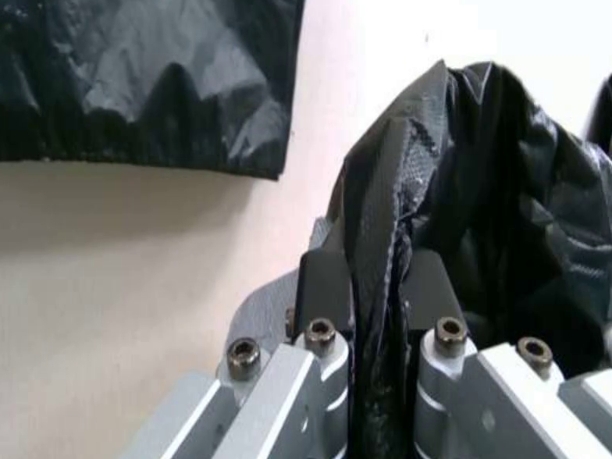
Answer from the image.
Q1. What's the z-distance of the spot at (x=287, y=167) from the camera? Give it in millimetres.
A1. 457 millimetres.

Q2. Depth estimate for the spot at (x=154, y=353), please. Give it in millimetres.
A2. 412 millimetres.

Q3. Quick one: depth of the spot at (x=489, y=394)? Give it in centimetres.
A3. 7.8 centimetres.

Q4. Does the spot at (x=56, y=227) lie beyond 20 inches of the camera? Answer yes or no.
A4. No.

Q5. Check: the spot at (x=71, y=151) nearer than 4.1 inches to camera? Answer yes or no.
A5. No.

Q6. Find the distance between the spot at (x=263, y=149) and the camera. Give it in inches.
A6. 14.4 inches.

